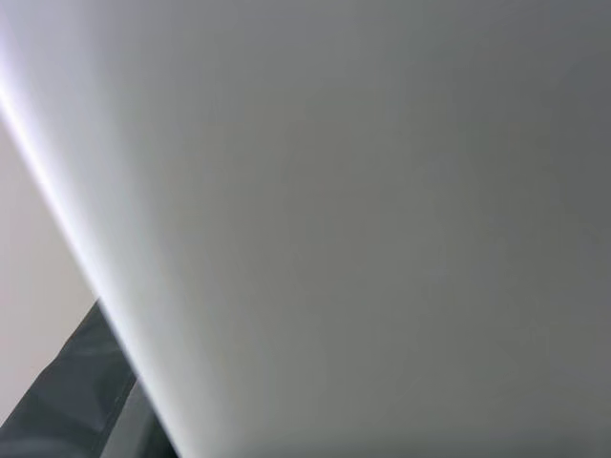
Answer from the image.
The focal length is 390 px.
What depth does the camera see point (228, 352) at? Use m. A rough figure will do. It's 0.09 m away.
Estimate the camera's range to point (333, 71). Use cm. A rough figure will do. About 7 cm.
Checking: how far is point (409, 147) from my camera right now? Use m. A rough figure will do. It's about 0.07 m away.
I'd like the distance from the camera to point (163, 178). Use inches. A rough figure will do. Estimated at 3 in.
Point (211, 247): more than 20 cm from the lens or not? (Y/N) N
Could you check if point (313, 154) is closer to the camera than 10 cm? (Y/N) Y
